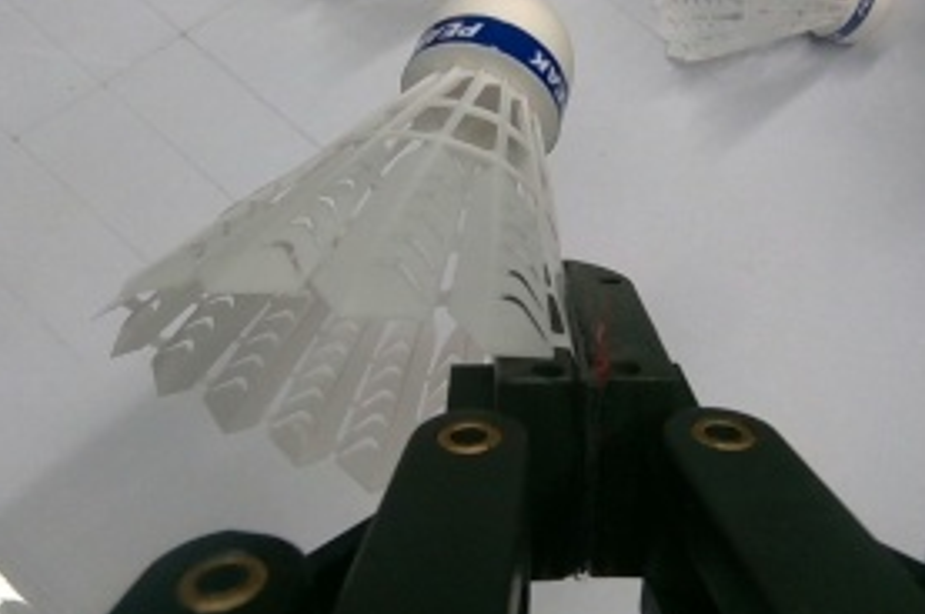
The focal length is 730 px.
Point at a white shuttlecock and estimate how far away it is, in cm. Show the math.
Location: (732, 11)
Edges: (659, 15), (883, 15)
Size in pixels = 883 - 659 = 224 px
Actual size ≈ 7.6 cm
Depth = focal length × actual size / size in pixels = 730 × 7.6 / 224 = 24.8 cm
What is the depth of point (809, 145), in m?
0.251
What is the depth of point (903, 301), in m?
0.233
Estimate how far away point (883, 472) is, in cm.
21.0
